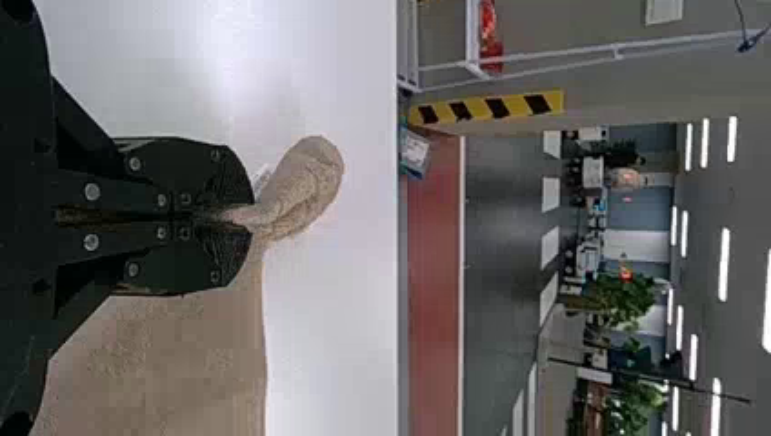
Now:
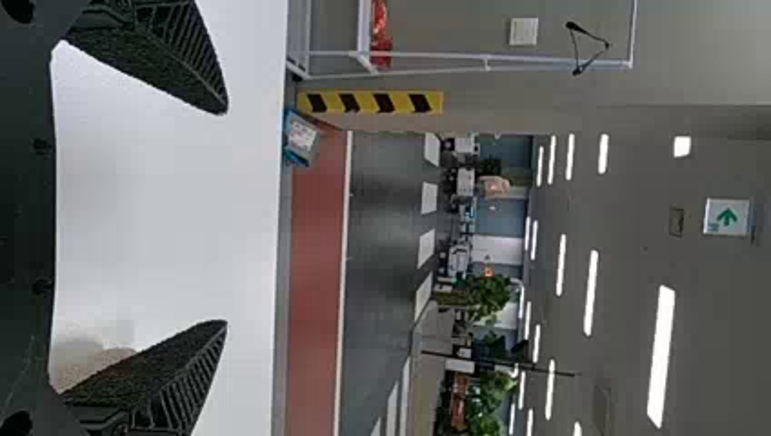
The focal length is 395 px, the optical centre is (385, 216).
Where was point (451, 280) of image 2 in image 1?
[581, 281]
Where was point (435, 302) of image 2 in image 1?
[562, 305]
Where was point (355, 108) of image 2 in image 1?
[467, 116]
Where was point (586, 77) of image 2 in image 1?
[759, 51]
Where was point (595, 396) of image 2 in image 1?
out of view
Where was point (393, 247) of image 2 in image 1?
[513, 248]
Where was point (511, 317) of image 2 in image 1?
[657, 322]
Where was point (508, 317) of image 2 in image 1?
[652, 322]
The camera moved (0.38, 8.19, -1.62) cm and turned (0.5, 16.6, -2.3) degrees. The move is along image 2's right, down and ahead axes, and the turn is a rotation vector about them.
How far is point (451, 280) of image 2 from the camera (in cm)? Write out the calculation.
Same point in image 1: (581, 281)
Lens distortion: small
Corrected for the turn = (581, 281) rotated by (-0.5, -16.6, 2.3) degrees = (451, 283)
Disparity in y = 283 - 280 = 3 px, too small to triangulate
Estimated depth ≈ 936.4 cm
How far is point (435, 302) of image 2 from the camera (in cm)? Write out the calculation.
Same point in image 1: (562, 305)
Lens distortion: small
Corrected for the turn = (562, 305) rotated by (-0.5, -16.6, 2.3) degrees = (434, 306)
Disparity in y = 306 - 302 = 4 px, too small to triangulate
Estimated depth ≈ 837.3 cm
